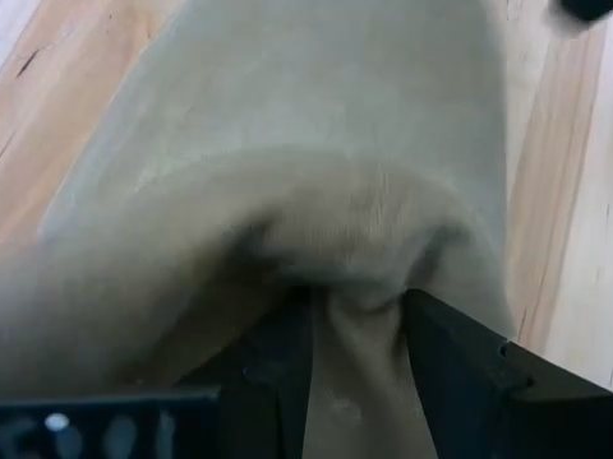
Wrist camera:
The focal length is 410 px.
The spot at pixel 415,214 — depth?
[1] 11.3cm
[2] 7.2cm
[1] 11.3cm

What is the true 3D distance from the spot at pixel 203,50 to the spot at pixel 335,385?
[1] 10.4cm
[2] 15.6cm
[1] 10.4cm

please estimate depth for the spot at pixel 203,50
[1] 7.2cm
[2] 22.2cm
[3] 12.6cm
[3] 12.6cm

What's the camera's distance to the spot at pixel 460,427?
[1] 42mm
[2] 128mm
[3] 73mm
[3] 73mm

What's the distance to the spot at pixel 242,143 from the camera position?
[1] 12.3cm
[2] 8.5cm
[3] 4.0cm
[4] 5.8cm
[1] 12.3cm

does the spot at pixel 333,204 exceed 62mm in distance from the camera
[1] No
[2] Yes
[2] Yes

